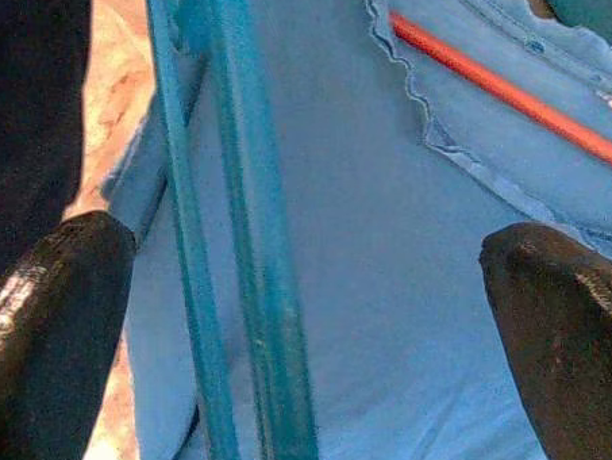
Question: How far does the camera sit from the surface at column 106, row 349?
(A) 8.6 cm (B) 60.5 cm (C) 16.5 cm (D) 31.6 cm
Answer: (A)

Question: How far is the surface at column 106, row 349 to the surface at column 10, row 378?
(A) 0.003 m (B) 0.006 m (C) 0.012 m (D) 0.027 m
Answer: (D)

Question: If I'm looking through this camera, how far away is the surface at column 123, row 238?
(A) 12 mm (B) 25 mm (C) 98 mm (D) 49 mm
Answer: (C)

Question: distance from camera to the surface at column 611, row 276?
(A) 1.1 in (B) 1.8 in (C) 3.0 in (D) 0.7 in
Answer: (C)

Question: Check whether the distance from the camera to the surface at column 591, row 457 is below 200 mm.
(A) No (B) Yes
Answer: (B)

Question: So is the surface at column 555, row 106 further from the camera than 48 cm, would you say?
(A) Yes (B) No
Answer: (B)

